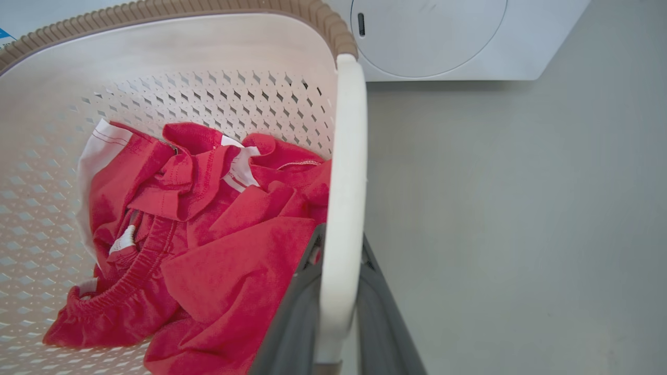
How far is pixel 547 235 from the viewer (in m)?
0.186

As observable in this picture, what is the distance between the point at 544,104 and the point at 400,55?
0.418ft

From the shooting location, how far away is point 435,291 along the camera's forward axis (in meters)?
0.193

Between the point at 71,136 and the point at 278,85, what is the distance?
0.208 metres

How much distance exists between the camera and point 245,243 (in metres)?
0.164

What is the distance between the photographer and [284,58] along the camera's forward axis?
168 mm

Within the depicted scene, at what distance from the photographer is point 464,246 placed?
0.645 feet

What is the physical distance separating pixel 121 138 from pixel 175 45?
130mm

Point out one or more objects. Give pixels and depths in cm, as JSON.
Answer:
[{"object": "white washing machine", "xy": [443, 41], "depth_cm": 20.8}]

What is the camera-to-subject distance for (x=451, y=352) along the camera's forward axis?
18.3cm

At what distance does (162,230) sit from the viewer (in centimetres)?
22.3

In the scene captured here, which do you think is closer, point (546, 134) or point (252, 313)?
point (252, 313)

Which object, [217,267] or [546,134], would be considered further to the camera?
[546,134]

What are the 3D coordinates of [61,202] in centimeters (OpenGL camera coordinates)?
(-25.2, 0.5, -23.6)

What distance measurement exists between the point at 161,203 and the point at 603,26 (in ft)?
1.405

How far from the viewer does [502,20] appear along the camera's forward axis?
0.600 feet

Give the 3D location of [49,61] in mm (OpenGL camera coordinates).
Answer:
(-220, 114, -191)
